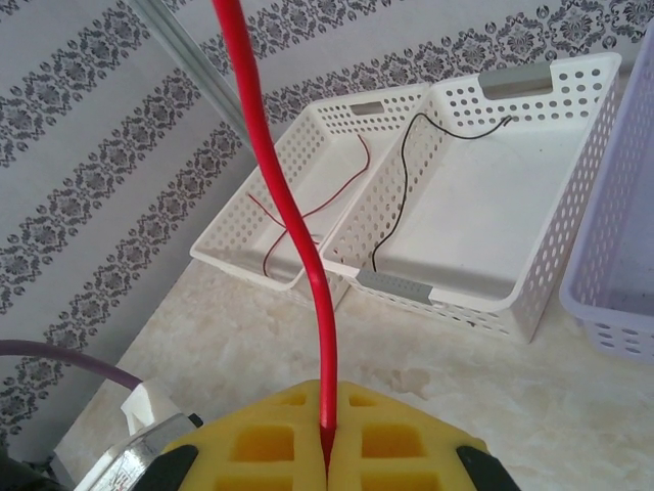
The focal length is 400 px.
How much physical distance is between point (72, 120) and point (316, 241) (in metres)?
0.46

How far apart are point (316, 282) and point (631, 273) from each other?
0.36m

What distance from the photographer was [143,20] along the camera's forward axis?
0.72 meters

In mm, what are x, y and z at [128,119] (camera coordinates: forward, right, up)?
(720, -359, 236)

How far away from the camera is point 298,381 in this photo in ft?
1.46

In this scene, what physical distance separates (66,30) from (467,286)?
724mm

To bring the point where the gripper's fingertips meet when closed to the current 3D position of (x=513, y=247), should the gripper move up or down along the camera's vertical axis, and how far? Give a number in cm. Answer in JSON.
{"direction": "up", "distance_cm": 3.8}

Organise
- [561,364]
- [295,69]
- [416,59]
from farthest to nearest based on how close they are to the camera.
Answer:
[295,69], [416,59], [561,364]

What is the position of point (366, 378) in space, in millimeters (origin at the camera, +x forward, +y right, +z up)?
(399, 39, -128)

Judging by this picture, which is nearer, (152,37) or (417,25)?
(417,25)

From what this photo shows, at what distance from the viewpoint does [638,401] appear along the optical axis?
27.4cm

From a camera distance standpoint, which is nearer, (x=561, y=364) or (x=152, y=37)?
(x=561, y=364)

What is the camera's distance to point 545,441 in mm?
288

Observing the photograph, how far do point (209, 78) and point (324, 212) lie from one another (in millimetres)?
419

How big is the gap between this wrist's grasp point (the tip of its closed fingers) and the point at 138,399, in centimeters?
16.1

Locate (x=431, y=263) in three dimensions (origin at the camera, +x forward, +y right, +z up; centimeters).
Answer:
(44.3, 11.5, -1.5)

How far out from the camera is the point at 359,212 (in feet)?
1.48

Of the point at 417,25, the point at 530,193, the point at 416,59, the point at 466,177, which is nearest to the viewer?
the point at 530,193

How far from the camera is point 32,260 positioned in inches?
24.86

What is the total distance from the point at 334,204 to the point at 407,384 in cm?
31.4

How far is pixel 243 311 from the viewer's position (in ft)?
1.88

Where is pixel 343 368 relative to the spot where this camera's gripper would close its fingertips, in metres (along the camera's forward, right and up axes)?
(0.328, 0.017, -0.089)

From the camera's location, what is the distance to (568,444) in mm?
280

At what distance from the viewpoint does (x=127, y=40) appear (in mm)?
707

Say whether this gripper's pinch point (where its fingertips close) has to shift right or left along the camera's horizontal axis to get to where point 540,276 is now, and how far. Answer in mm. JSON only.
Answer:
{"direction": "right", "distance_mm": 164}

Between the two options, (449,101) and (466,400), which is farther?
(449,101)

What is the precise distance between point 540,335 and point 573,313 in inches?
3.57
